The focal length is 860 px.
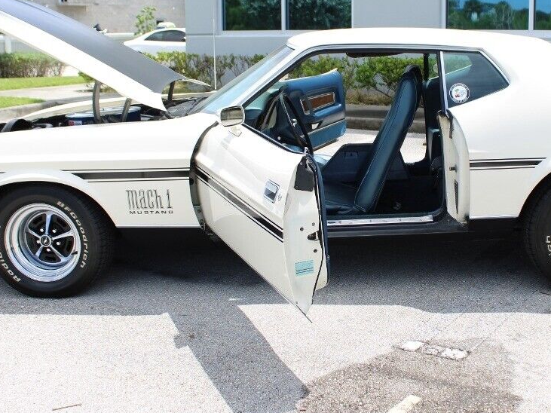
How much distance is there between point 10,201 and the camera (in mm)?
5258

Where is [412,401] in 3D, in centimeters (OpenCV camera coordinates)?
(61, 86, 380)

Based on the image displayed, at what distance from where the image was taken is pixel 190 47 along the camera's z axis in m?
17.2

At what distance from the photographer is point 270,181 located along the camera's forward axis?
13.6 feet

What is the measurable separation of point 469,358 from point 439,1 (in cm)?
1043

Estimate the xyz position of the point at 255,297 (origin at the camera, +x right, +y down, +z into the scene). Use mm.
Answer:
(-115, 548, 5260)

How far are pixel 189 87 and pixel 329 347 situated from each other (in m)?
4.22

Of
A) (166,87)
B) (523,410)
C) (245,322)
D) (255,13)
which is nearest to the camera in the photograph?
(523,410)

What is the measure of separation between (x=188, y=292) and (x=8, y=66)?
2241 centimetres

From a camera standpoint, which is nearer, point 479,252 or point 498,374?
point 498,374

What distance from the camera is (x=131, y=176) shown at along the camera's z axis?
16.7 ft

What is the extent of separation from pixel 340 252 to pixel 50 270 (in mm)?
1953

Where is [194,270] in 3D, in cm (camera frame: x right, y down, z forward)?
(-54, 43, 584)

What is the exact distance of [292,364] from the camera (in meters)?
4.27

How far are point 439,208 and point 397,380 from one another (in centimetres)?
152

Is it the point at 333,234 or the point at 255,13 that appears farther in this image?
the point at 255,13

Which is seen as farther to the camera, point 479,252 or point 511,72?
point 479,252

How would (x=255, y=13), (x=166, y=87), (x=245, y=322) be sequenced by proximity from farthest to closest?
(x=255, y=13)
(x=166, y=87)
(x=245, y=322)

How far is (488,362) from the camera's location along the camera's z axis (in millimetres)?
4154

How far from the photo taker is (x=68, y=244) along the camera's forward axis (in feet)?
17.7

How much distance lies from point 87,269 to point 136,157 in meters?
0.75

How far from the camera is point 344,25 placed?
15.0m

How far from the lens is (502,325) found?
4641mm
